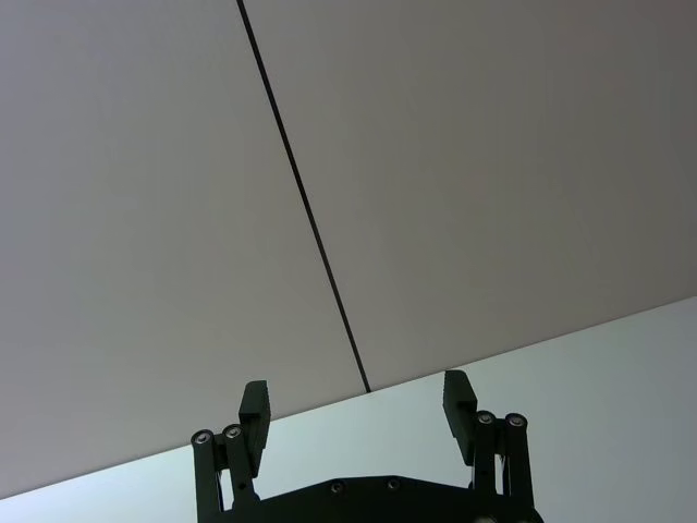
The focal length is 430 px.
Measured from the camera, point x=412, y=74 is 12 inches away.
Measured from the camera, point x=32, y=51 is 11 inches away.
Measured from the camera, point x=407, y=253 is 14 inches away.
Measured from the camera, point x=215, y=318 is 15 inches away.
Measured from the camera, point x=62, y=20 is 11 inches away.
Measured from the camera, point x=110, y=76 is 12 inches away.
